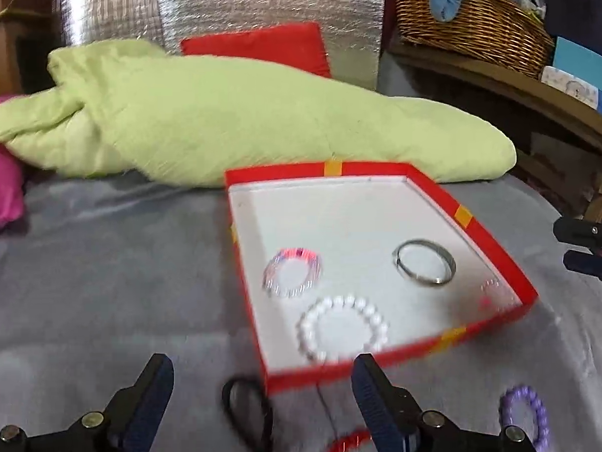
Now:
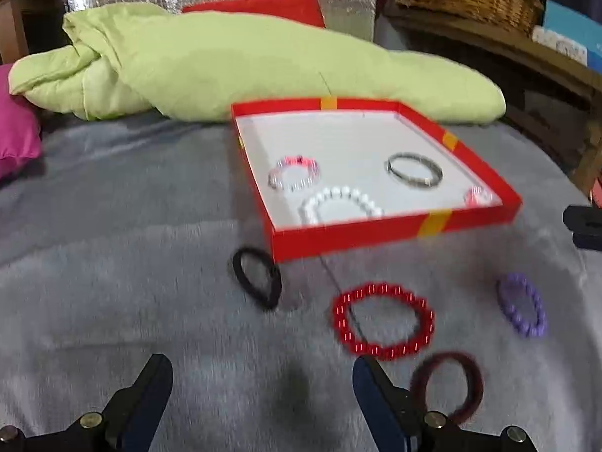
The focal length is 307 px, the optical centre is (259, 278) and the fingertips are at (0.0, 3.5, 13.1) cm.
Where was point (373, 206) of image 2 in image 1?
[379, 320]
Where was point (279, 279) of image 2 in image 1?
[270, 416]
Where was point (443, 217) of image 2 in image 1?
[455, 336]
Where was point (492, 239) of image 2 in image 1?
[503, 341]
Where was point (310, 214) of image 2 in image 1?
[309, 334]
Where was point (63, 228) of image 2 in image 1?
[44, 318]
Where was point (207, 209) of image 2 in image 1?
[195, 315]
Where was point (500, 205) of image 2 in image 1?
[517, 305]
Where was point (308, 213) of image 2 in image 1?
[307, 332]
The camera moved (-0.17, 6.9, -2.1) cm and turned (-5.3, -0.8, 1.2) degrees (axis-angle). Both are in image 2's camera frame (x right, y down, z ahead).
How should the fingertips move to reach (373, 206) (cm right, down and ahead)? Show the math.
In image 1: (379, 320)
Lens distortion: too large to triangulate
Depth by eye ≈ 23.9 cm
Right of the camera ≈ 9.5 cm
Down from the camera ≈ -6.1 cm
From the fingertips = (right, down, depth) - fingertips = (9.5, -6.1, 23.9) - (0.0, 3.5, 13.1) = (9.5, -9.6, 10.8) cm
Between the fingers? no
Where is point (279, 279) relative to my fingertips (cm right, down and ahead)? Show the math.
In image 1: (270, 416)
Lens distortion: too large to triangulate
Depth by eye ≈ 20.5 cm
Right of the camera = (x - centre x) * depth / focal length = (279 - 259) * 20.5 / 307 = 1.3 cm
Down from the camera = (y - centre y) * depth / focal length = (279 - 278) * 20.5 / 307 = 0.1 cm
From the fingertips = (right, down, depth) - fingertips = (1.3, 0.1, 20.5) - (0.0, 3.5, 13.1) = (1.3, -3.4, 7.4) cm
Between the fingers? no
